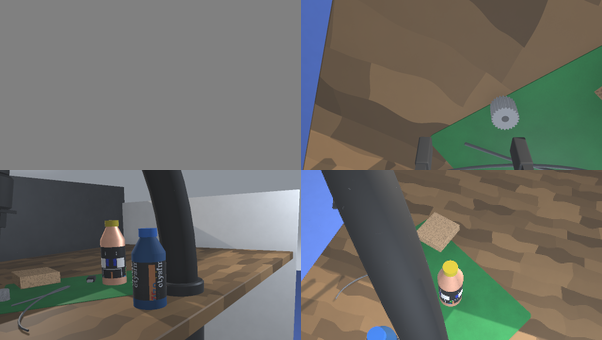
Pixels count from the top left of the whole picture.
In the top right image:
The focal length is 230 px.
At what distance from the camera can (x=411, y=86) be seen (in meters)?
0.20

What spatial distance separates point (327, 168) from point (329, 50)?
15.0 cm

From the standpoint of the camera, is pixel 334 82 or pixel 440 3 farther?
pixel 334 82

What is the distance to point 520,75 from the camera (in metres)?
0.19

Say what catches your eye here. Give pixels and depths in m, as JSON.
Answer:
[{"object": "gear", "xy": [504, 109], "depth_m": 0.181}]

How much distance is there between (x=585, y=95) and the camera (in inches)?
7.47

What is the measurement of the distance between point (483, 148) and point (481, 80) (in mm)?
74

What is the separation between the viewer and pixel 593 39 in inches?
6.67

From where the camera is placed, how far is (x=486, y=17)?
169mm

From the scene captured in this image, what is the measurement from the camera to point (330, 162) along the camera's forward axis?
257mm

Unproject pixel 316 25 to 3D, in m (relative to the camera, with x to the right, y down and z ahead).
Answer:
(-0.610, -0.267, 1.020)

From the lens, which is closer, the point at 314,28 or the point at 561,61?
the point at 561,61

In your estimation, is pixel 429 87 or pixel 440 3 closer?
pixel 440 3

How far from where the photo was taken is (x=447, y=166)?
24.4 cm

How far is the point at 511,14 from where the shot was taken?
0.17 m

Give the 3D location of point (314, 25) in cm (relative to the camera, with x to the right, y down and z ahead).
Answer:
(-61.9, -26.7, 102.1)

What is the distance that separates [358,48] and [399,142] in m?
0.10

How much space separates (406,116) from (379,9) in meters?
0.10
